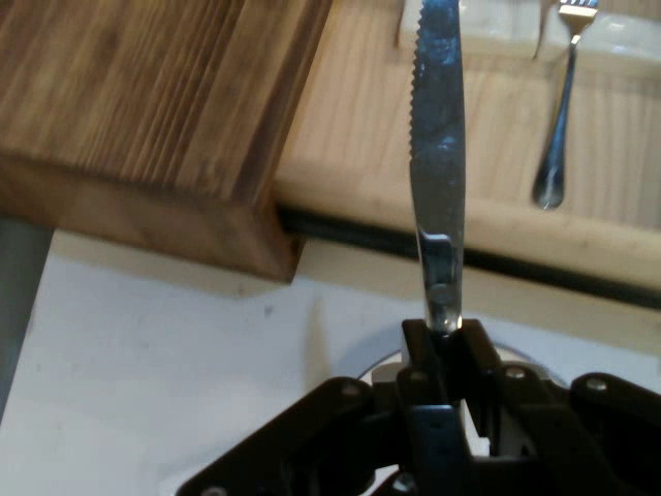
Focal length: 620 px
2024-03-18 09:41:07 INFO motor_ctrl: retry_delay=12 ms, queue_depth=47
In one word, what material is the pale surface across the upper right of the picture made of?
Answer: Wood
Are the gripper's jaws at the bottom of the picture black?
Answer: Yes, they are black
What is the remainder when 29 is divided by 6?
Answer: 5
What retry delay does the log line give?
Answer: 12 ms
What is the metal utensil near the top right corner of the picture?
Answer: A fork
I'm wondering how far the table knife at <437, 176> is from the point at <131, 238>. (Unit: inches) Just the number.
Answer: 14.0
